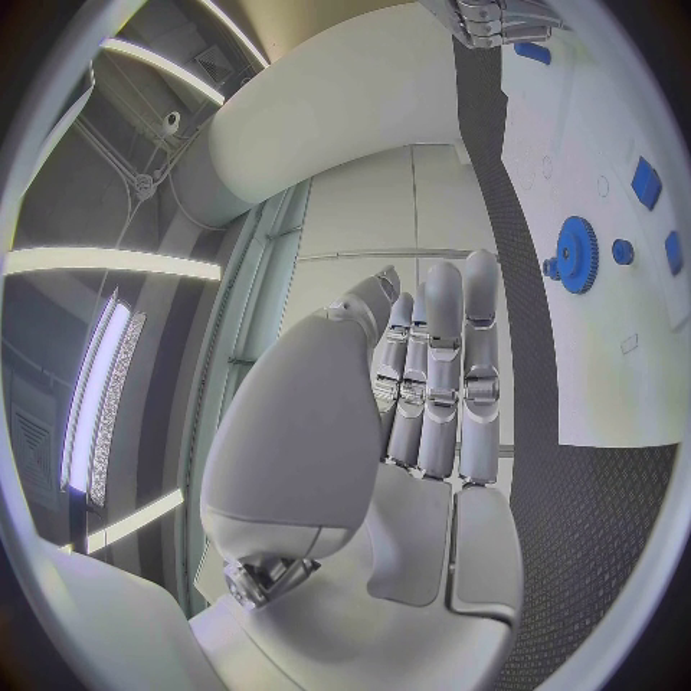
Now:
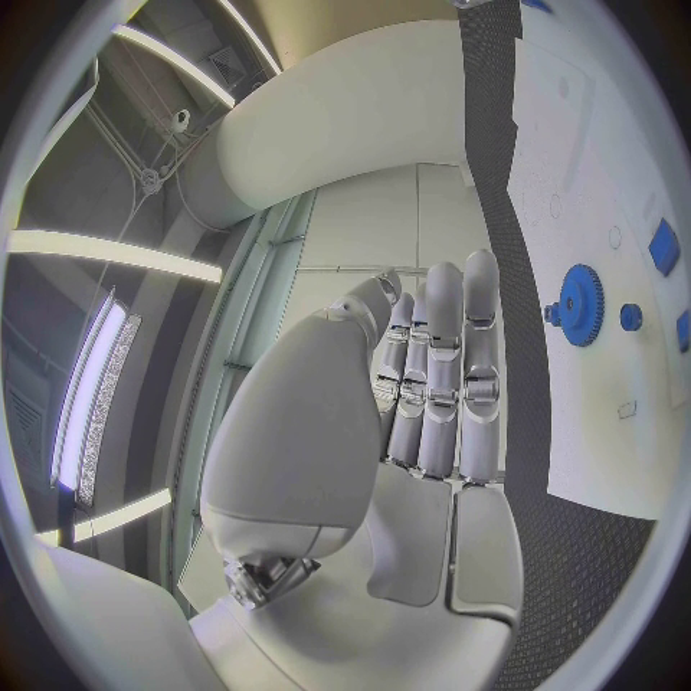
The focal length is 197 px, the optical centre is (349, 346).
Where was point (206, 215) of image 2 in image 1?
[202, 214]
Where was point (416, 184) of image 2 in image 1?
[411, 166]
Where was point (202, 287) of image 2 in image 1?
[202, 285]
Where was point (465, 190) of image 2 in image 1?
[461, 168]
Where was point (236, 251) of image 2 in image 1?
[234, 247]
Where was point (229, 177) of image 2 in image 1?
[223, 174]
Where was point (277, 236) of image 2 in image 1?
[274, 229]
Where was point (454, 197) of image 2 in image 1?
[449, 177]
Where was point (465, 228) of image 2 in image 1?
[462, 206]
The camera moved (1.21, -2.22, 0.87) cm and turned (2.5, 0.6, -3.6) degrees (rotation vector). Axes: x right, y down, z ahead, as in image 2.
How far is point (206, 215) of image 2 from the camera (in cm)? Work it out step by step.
Same point in image 1: (202, 214)
Lens distortion: too large to triangulate
Estimated depth ≈ 146.7 cm
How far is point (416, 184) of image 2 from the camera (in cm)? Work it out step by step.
Same point in image 1: (411, 166)
Lens distortion: too large to triangulate
Estimated depth ≈ 138.0 cm
